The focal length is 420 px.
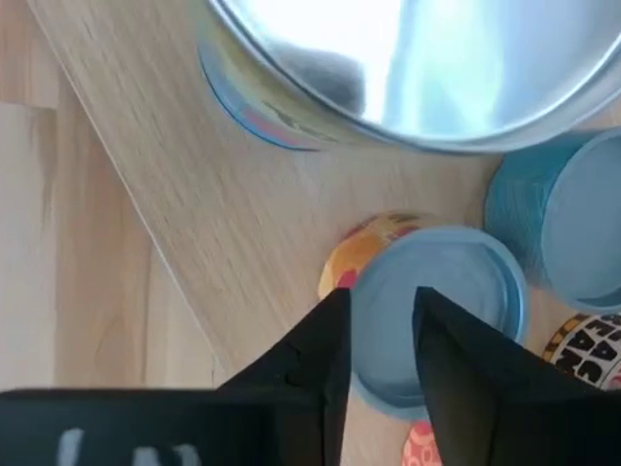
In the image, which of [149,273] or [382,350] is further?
[149,273]

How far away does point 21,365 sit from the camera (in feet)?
0.546

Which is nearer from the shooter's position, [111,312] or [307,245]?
[307,245]

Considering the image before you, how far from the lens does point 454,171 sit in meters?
0.148

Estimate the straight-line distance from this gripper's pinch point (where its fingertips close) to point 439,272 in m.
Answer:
0.040

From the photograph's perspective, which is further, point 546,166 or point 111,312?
point 111,312

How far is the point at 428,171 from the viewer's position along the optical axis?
0.479ft

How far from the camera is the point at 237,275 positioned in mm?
146

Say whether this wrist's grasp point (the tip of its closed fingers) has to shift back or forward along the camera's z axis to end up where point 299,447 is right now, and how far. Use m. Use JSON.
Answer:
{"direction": "back", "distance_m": 0.062}

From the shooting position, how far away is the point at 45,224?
0.161 metres

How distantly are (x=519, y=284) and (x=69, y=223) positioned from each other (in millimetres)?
165

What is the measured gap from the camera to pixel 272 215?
0.470 ft

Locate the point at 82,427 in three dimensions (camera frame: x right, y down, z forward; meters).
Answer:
(-0.020, 0.017, 0.037)

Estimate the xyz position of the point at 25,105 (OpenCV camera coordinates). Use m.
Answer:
(-0.099, -0.045, 0.154)

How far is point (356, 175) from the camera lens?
142 millimetres

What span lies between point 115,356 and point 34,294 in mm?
38

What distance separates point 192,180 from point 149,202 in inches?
0.61

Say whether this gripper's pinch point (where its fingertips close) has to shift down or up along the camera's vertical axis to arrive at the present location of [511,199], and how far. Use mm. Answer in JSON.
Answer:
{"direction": "up", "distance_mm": 32}

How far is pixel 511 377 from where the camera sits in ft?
0.192

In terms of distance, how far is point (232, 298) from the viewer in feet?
0.480

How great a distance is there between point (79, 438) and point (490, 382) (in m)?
0.051

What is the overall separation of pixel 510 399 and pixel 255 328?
0.348ft

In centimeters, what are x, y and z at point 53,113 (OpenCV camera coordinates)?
(-9.1, -4.3, 15.6)

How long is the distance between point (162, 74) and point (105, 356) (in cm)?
11.2

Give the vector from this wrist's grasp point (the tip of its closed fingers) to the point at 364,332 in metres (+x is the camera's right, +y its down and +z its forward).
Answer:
(-0.002, 0.012, 0.023)
